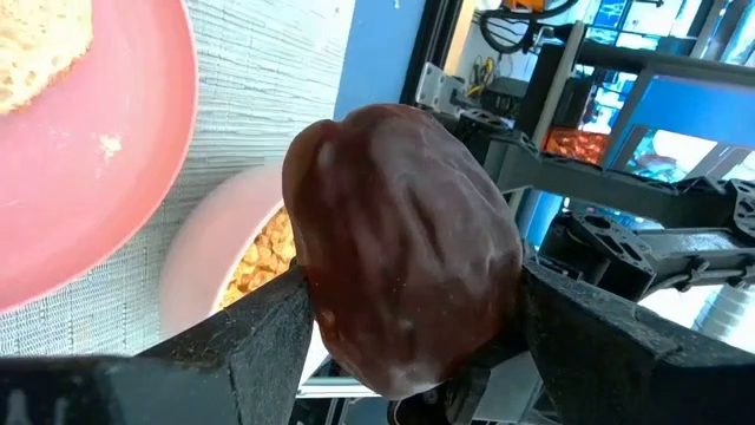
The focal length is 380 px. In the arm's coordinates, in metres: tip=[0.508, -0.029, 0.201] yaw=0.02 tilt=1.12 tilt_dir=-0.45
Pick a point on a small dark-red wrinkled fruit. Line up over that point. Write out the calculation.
Small dark-red wrinkled fruit: at (407, 236)
Going straight down, the gripper lands at: (415, 282)
Error right in the image ≈ -0.005 m
Error up in the image ≈ 0.025 m
Image right, in the arm's axes = (cos(yaw), sin(yaw)) = (cos(0.02), sin(0.02)) = (1.000, 0.020)
Image up, in the arm's axes = (-sin(yaw), cos(yaw)) = (-0.020, 1.000)
Move = error right × image right + error up × image up = -0.005 × (1.000, 0.020) + 0.025 × (-0.020, 1.000) = (-0.005, 0.025) m
New position = tip + move = (0.508, -0.029) + (-0.005, 0.025) = (0.503, -0.004) m
Length of the move = √((-0.005)² + 0.025²) = 0.025 m
Lined up already (within 0.02 m)? 0.025 ≥ 0.02, so no
